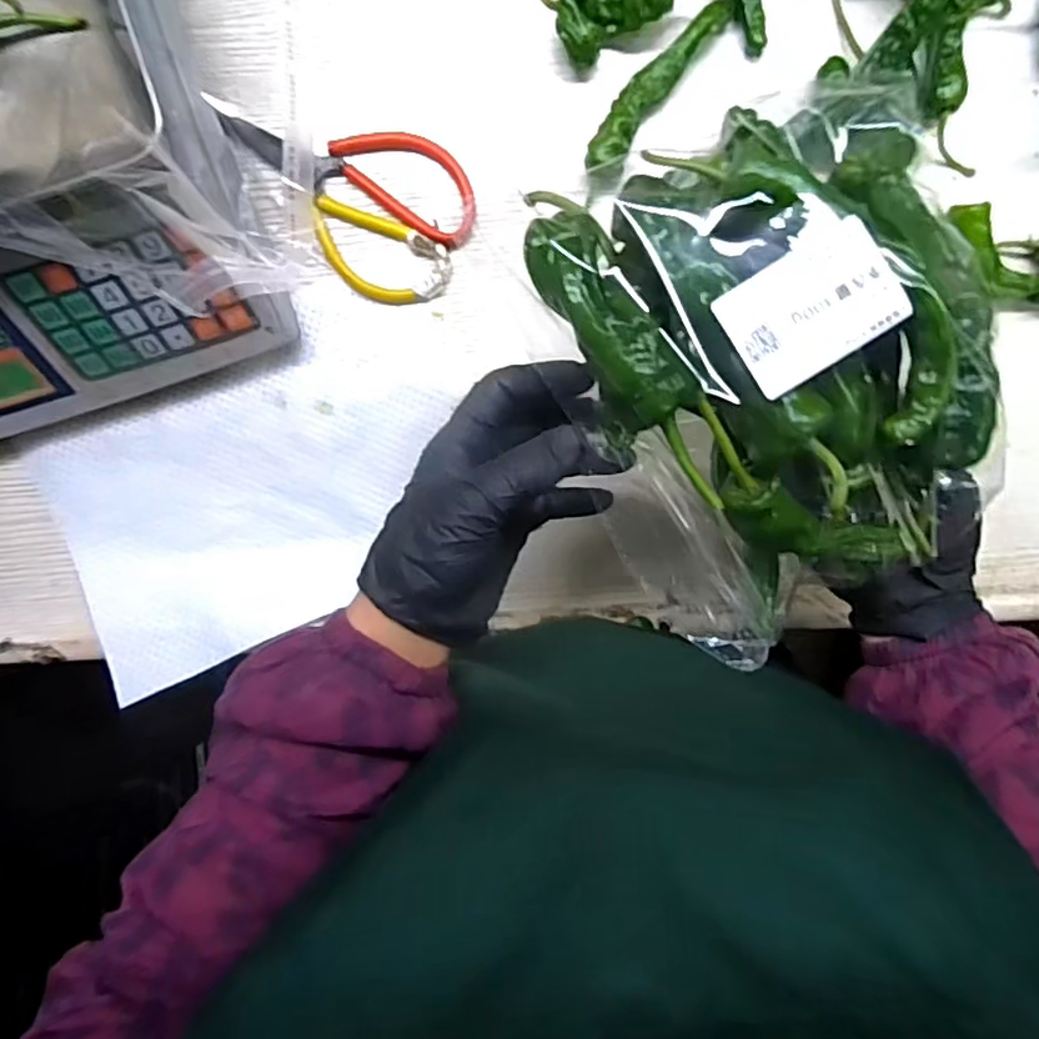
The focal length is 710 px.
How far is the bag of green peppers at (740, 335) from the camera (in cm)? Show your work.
Edge pixels: (729, 114), (920, 566)
Real size ≈ 19.6 cm
Size in the image = sqrt((920 - 729)^2 + (566 - 114)^2) = 491 px
Depth = focal length * real size / size in the image = 710 * 19.6 / 491 = 28.3 cm
